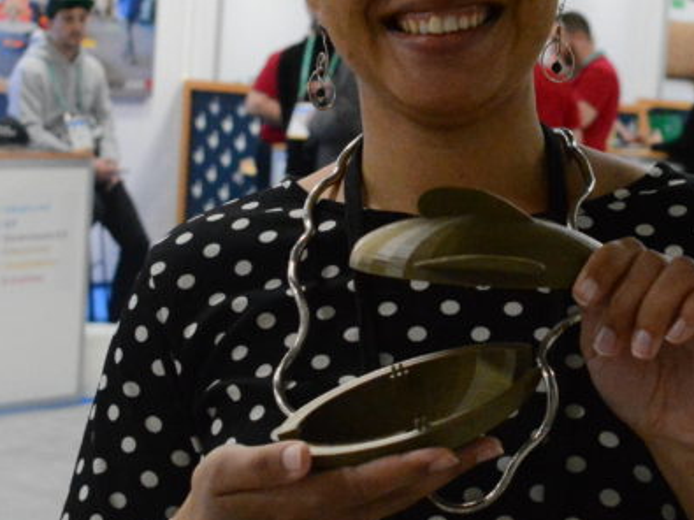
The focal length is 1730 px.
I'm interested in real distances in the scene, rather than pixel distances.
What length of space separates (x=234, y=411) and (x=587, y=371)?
26cm

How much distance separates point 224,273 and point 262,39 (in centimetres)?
912

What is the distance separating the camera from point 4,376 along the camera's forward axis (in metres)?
6.71

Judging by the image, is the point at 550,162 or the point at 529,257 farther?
the point at 550,162

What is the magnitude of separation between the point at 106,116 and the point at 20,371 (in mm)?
1520

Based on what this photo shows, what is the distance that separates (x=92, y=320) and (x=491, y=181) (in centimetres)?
770

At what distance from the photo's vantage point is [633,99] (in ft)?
38.6

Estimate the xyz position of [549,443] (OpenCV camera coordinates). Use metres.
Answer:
(0.14, 0.13, 1.22)

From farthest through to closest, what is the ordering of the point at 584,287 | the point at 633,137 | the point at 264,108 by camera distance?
1. the point at 633,137
2. the point at 264,108
3. the point at 584,287

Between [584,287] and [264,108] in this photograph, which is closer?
[584,287]

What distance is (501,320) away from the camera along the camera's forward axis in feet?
4.13

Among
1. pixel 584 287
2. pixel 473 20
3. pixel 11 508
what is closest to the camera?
pixel 584 287

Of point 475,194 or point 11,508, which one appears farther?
point 11,508

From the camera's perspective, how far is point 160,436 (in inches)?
51.5

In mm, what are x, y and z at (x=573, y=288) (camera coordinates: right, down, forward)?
(134, 17, 1024)

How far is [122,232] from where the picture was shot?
7734mm

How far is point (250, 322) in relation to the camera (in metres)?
1.29

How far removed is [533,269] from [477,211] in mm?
49

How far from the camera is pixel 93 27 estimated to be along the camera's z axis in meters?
9.50

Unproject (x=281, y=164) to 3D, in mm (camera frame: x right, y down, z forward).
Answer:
(-356, -530, 9612)

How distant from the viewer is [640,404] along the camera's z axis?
112 cm

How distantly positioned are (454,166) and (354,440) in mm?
278

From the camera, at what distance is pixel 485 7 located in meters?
1.20
